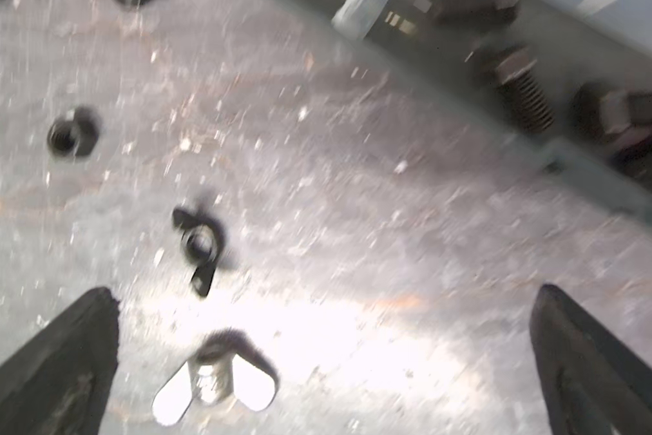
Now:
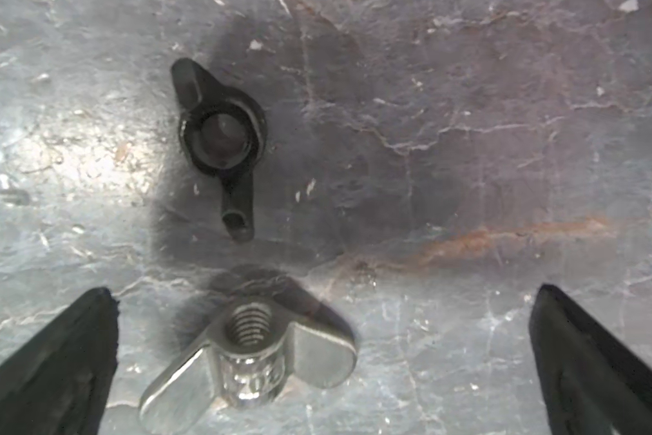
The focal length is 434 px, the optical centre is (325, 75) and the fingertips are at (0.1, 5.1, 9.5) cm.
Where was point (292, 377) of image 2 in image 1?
[234, 397]
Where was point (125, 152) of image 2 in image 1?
[159, 257]
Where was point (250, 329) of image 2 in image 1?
[211, 359]
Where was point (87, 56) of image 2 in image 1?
[147, 209]
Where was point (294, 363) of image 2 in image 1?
[233, 383]
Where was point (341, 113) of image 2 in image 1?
[259, 234]
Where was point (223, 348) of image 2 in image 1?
[194, 364]
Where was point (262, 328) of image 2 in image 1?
[217, 358]
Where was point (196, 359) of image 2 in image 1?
[180, 371]
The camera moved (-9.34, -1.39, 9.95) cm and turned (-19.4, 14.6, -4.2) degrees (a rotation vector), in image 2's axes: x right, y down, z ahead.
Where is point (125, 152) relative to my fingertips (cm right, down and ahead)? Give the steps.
Same point in image 1: (159, 257)
Lens distortion: small
With the camera's turn undone = (159, 257) rotated by (19.4, -14.6, 4.2) degrees = (26, 96)
Shift in x = 26 − 125 = -99 px
Pixels from centre = 26 − 325 = -299 px
Depth = (focal length × move right − pixels from centre × move ahead) / shift = (434 × (-9.34) − (-299) × 9.95) / (-99) = (-4053.56 − (-2975.05)) / (-99) = -1078.51 / (-99) = 10.9 cm
Right of the camera = (x − centre x) × depth / focal length = (125 − 325) × 10.9 / 434 = -5.0 cm
Down from the camera = (y − centre y) × depth / focal length = (152 − 75) × 10.9 / 434 = 1.9 cm
Offset = (right, down, depth) − fingertips = (-5.0, 1.9, 10.9) − (0.1, 5.1, 9.5) = (-5.1, -3.2, 1.4) cm
Is that point where the fingertips would close? no
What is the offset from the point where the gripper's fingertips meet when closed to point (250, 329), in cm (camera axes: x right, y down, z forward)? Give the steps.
Same point in image 1: (211, 359)
Lens distortion: small
With the camera's turn undone = (211, 359) rotated by (19.4, -14.6, 4.2) degrees = (93, 187)
Shift in x = 93 − 250 = -157 px
Pixels from centre = 93 − 325 = -232 px
Depth = (focal length × move right − pixels from centre × move ahead) / shift = (434 × (-9.34) − (-232) × 9.95) / (-157) = (-4053.56 − (-2308.4)) / (-157) = -1745.16 / (-157) = 11.1 cm
Right of the camera ≈ -1.9 cm
Down from the camera ≈ 6.1 cm
Offset = (right, down, depth) − fingertips = (-1.9, 6.1, 11.1) − (0.1, 5.1, 9.5) = (-2.0, 1.0, 1.6) cm
Is that point where the fingertips would close? maybe
